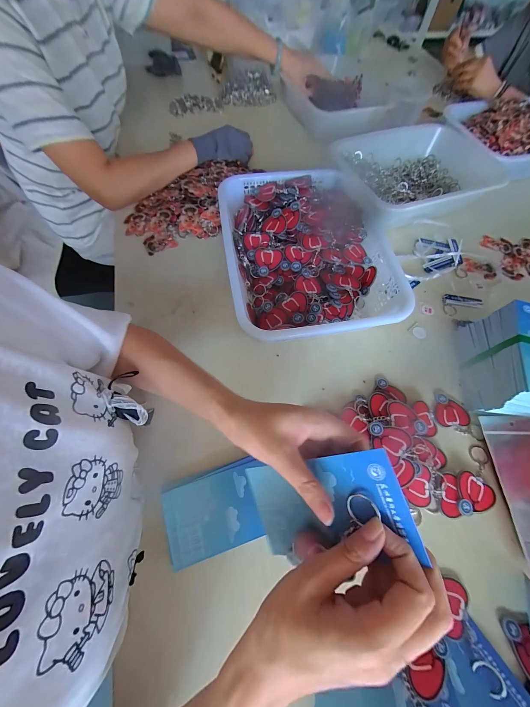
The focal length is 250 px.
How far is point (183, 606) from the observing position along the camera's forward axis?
326 millimetres

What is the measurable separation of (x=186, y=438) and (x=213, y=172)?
0.558 metres

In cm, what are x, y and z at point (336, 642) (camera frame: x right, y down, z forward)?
(4.1, 16.1, 14.6)

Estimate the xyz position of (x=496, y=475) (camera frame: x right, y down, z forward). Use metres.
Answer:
(0.319, 0.166, 0.347)

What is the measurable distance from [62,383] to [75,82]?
0.635 m

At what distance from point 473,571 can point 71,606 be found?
0.409 meters

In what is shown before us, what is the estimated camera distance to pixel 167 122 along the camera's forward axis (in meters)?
0.785

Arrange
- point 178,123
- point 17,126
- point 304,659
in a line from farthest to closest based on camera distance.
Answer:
point 178,123 → point 17,126 → point 304,659

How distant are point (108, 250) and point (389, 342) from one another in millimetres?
789

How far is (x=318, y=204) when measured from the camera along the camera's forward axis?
0.462 m

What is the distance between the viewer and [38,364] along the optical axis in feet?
0.667

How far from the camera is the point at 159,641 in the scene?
30.2cm

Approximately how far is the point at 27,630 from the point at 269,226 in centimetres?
52.3

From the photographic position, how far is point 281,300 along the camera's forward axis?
416 millimetres

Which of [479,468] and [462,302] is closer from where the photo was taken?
[479,468]

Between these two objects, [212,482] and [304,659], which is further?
[212,482]

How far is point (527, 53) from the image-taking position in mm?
806

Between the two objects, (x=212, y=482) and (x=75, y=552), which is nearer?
(x=75, y=552)

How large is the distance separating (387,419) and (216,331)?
29.2 cm

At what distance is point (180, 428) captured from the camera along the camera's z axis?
347 millimetres

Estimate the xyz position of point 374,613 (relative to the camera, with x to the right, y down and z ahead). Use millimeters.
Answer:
(65, 152, 152)

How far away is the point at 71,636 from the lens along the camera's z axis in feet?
0.592

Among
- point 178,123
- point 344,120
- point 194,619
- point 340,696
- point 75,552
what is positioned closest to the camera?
point 75,552
